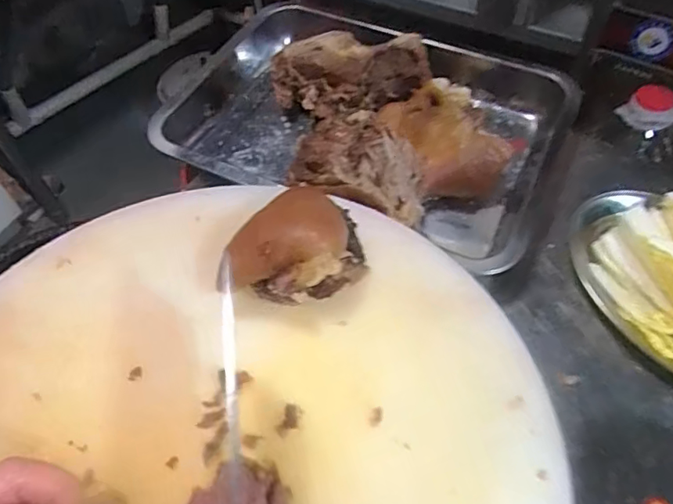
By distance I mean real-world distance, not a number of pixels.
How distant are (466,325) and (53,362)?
0.252m

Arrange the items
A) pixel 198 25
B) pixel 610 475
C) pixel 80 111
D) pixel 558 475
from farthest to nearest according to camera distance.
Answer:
pixel 198 25, pixel 80 111, pixel 610 475, pixel 558 475

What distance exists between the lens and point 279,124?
22.07 inches

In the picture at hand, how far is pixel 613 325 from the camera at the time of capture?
1.370 feet

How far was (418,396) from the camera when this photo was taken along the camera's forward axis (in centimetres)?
30.4

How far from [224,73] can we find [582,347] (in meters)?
0.433

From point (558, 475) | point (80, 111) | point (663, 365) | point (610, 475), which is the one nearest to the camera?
point (558, 475)

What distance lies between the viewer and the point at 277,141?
1.797 ft

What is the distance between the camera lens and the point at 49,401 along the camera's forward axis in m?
0.309

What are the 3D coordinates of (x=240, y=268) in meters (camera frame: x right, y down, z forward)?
(-0.057, 0.010, 0.319)

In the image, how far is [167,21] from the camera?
7.204ft

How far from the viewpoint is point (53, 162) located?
1.962m

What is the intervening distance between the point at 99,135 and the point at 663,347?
2045 millimetres

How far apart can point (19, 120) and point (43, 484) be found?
1.946m

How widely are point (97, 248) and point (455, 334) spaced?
0.254 metres

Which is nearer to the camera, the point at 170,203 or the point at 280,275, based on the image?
the point at 280,275

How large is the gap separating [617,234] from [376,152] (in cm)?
21.0

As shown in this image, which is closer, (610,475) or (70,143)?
(610,475)

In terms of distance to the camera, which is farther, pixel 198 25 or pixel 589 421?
pixel 198 25

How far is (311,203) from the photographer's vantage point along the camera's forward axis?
1.081ft

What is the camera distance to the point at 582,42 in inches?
48.16

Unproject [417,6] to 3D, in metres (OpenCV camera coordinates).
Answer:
(0.204, -0.619, 1.343)

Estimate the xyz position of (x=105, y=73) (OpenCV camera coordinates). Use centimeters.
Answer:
(-87.6, -67.7, 201.5)
